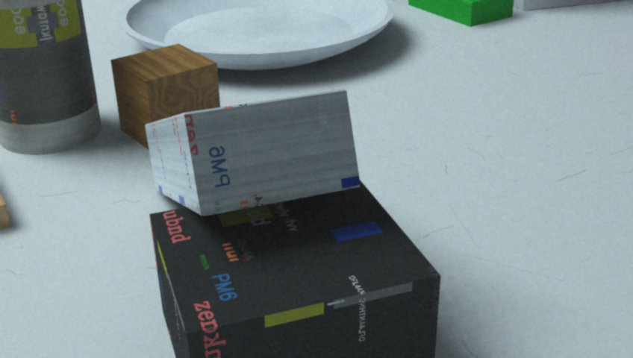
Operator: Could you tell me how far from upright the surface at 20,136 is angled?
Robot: 0°.
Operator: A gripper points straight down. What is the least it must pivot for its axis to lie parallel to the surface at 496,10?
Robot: 0°.
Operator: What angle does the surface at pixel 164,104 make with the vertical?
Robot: 0°.
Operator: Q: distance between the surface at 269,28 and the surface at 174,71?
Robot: 165 mm.
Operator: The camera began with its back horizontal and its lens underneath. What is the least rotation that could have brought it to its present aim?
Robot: 61°.
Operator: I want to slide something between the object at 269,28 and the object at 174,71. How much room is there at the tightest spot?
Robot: 31 mm.
